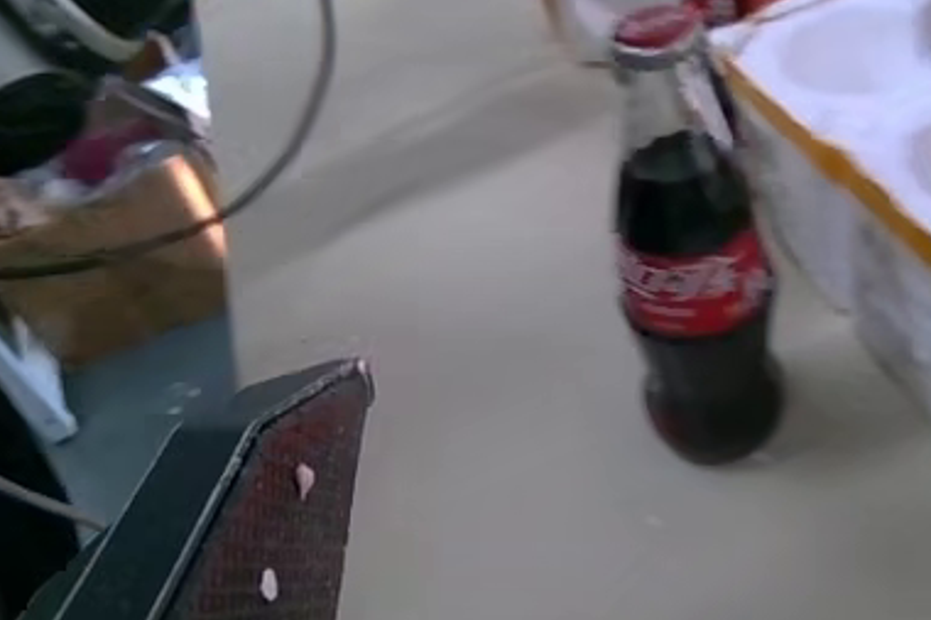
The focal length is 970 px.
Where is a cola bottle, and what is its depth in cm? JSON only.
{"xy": [699, 285], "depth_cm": 31.0}
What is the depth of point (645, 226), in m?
0.305
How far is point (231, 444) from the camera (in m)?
0.073
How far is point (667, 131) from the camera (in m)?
0.291
